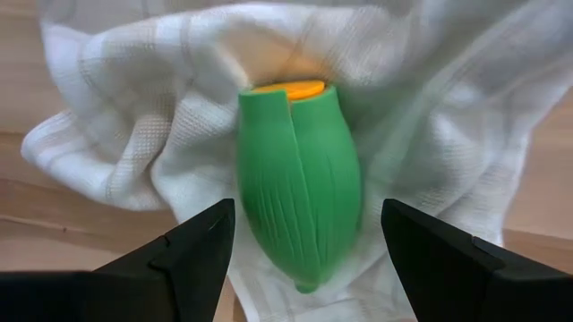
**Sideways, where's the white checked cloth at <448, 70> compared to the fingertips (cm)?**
right: 3.7 cm

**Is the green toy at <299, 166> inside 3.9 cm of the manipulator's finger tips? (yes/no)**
yes

